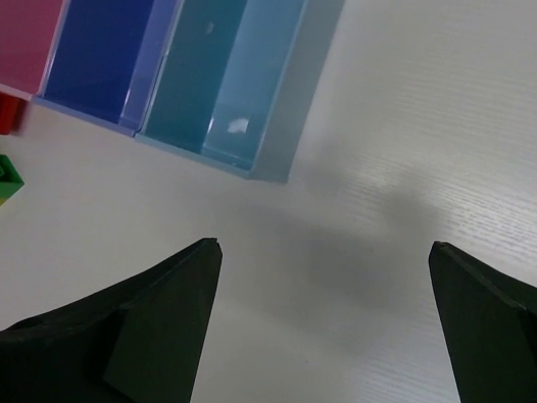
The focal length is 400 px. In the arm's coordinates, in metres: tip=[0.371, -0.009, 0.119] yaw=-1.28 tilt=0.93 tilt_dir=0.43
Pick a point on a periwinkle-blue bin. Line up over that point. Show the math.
Periwinkle-blue bin: at (125, 1)
Spot straight below the gripper: (358, 238)
Gap right in the picture ≈ -0.158 m
Gap up in the picture ≈ 0.167 m
Picture right, in the arm's axes = (cos(yaw), sin(yaw)) = (cos(-1.28), sin(-1.28)) = (0.287, -0.958)
Picture up, in the arm's axes = (-sin(yaw), cos(yaw)) = (0.958, 0.287)
Move = gap right × picture right + gap up × picture up = -0.158 × (0.287, -0.958) + 0.167 × (0.958, 0.287) = (0.115, 0.199) m
Goal = tip + move = (0.371, -0.009) + (0.115, 0.199) = (0.486, 0.190) m
Length of the move = √(0.115² + 0.199²) = 0.230 m
Lined up already (within 0.02 m)? 0.230 ≥ 0.02, so no
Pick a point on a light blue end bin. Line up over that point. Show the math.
Light blue end bin: at (254, 27)
Spot straight below the gripper: (358, 238)
Gap right in the picture ≈ -0.072 m
Gap up in the picture ≈ 0.153 m
Picture right, in the arm's axes = (cos(yaw), sin(yaw)) = (cos(-1.28), sin(-1.28)) = (0.287, -0.958)
Picture up, in the arm's axes = (-sin(yaw), cos(yaw)) = (0.958, 0.287)
Move = gap right × picture right + gap up × picture up = -0.072 × (0.287, -0.958) + 0.153 × (0.958, 0.287) = (0.126, 0.113) m
Goal = tip + move = (0.371, -0.009) + (0.126, 0.113) = (0.497, 0.104) m
Length of the move = √(0.126² + 0.113²) = 0.169 m
Lined up already (within 0.02 m)? 0.169 ≥ 0.02, so no
